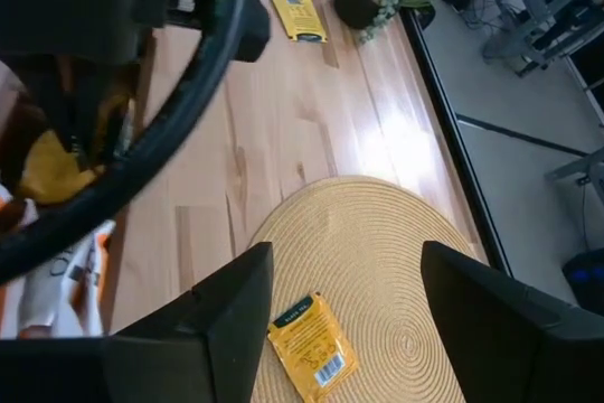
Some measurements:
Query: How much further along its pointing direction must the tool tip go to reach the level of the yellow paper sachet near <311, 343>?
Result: 14.3 centimetres
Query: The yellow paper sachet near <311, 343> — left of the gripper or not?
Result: yes
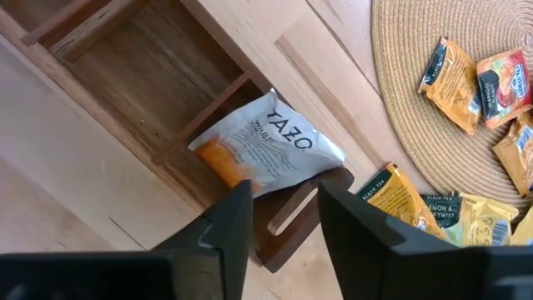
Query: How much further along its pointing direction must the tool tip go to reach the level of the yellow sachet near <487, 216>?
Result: 11.3 centimetres
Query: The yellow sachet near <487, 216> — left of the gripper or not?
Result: no
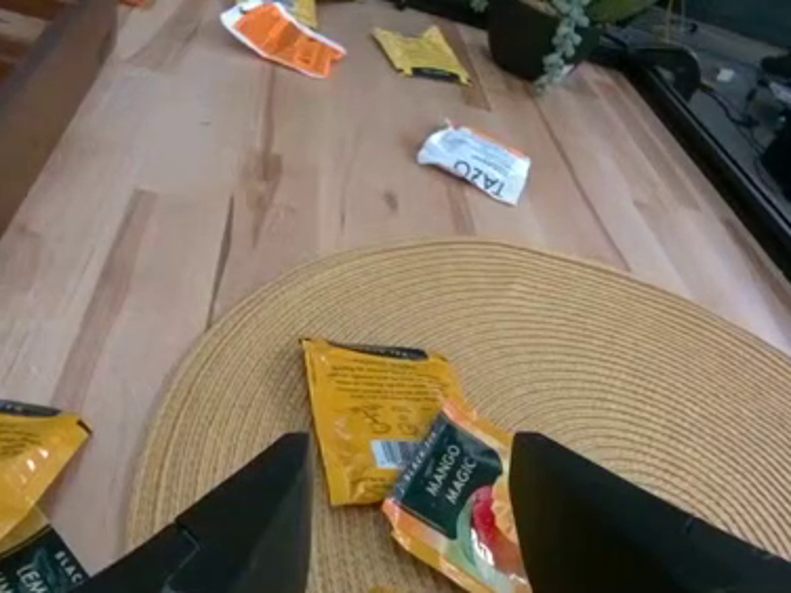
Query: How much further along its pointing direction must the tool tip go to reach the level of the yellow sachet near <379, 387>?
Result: 13.5 centimetres
